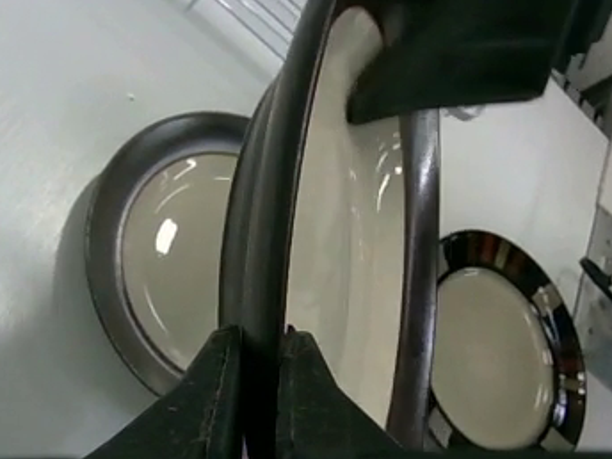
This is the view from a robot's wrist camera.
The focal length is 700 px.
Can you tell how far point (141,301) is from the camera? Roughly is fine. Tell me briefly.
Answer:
Estimated at 44cm.
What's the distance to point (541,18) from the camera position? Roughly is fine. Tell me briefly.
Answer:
24cm from the camera.
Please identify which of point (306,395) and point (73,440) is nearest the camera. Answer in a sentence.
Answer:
Point (306,395) is nearer.
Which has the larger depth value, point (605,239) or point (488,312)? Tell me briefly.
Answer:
Point (605,239).
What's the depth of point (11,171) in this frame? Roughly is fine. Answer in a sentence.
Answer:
Point (11,171) sits about 43cm away.
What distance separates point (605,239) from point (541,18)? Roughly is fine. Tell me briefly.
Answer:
Around 58cm, point to point.
